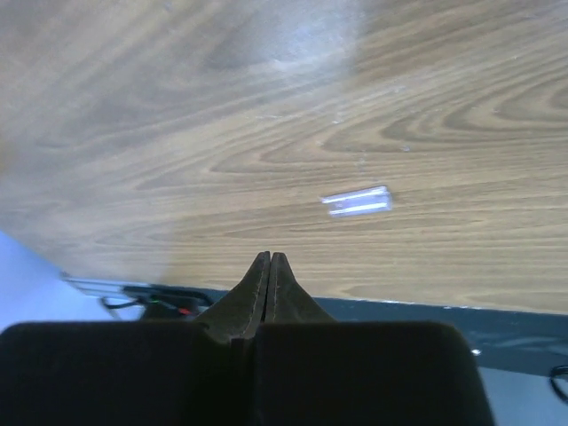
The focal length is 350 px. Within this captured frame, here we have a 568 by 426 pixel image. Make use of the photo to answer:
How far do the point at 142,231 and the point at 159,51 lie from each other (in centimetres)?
23.6

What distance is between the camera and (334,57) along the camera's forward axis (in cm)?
15.6

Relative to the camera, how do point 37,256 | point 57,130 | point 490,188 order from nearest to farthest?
point 490,188
point 57,130
point 37,256

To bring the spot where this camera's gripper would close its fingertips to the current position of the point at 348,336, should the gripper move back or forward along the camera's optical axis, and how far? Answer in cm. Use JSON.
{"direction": "back", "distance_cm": 11.6}

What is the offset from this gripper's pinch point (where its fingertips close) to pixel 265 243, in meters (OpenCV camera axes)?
(-0.012, 0.006, 0.161)

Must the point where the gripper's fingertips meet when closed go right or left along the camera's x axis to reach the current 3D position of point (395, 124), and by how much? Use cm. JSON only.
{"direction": "right", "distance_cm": 6.1}

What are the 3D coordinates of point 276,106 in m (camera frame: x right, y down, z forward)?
(-0.005, -0.059, 0.188)

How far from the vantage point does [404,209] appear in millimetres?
220

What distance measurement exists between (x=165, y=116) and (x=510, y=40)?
0.187 m

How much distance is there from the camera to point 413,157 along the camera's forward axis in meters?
0.186

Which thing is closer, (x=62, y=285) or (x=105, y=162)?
(x=105, y=162)

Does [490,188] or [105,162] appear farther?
[105,162]

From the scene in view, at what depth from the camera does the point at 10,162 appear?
0.352m

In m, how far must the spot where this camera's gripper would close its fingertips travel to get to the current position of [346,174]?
0.087

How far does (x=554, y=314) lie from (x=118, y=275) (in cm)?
54.8

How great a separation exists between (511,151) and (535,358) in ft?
0.816

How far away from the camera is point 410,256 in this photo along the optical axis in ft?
0.840

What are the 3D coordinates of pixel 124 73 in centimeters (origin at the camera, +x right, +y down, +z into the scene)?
(-9.6, -8.4, 20.5)

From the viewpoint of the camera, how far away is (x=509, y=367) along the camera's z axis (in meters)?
0.345

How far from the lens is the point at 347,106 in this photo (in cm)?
17.4

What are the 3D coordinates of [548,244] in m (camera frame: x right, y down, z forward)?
(0.155, 0.017, 0.203)

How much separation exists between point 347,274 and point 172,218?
17.1cm

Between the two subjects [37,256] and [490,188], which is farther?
[37,256]

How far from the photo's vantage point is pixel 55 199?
38.7 cm

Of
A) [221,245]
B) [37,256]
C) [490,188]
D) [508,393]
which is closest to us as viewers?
[490,188]

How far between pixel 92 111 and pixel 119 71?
5.4cm

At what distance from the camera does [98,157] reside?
11.36 inches
